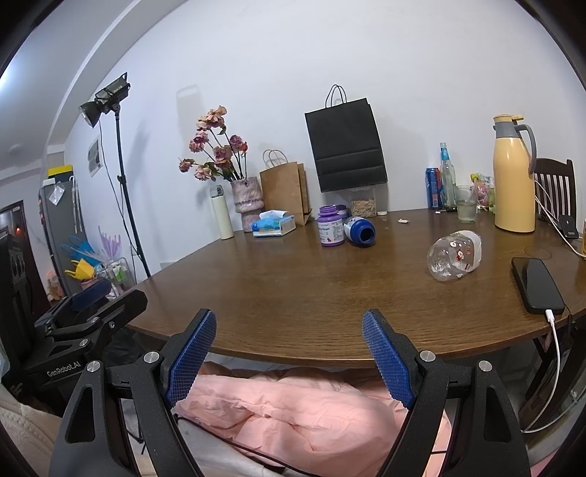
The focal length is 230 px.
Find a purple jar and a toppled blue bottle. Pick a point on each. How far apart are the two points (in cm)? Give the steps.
Purple jar: pixel (330, 230), depth: about 54.9 cm
Toppled blue bottle: pixel (361, 230), depth: about 48.3 cm
Gap in the image plane: about 5.8 cm
Depth gap = 54.9 - 48.3 = 6.6 cm
Straight-line distance = sqrt(gap in the image plane^2 + depth gap^2) = sqrt(5.8^2 + 6.6^2) = 8.8 cm
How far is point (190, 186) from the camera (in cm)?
115.8
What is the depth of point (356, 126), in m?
0.69
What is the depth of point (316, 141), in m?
0.77
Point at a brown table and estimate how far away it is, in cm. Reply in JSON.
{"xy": [293, 286], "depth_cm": 39.5}
